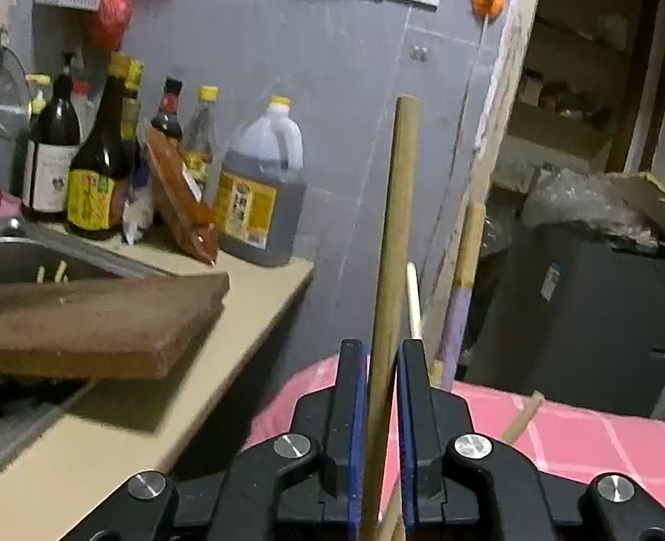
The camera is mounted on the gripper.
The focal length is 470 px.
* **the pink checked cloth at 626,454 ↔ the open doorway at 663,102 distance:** 178.8 cm.
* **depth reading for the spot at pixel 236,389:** 88.9 cm.
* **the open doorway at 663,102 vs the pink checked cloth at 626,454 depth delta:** 112.2 cm.
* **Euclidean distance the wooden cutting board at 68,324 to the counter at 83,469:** 12.8 cm.
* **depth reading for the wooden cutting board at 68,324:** 33.8 cm.
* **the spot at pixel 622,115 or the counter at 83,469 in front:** The counter at 83,469.
